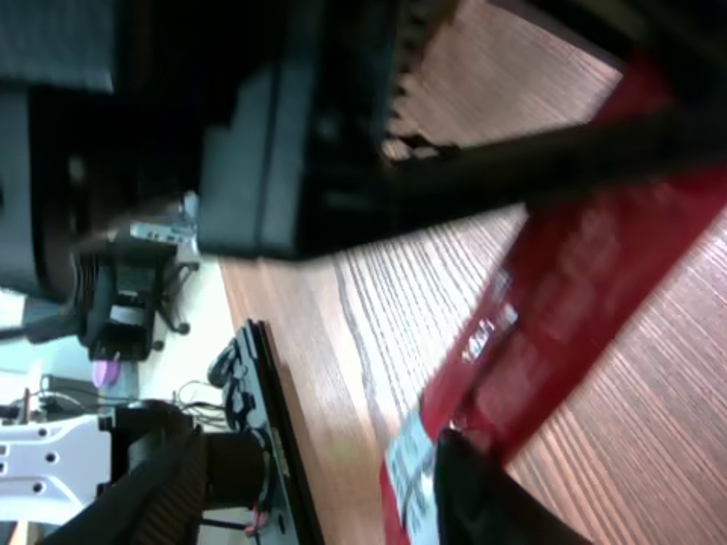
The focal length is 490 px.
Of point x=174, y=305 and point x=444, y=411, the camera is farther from point x=174, y=305.
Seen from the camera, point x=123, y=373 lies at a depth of 117.6 in.
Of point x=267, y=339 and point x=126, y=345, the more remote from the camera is point x=126, y=345.
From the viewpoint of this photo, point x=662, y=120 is 2.9 in away.
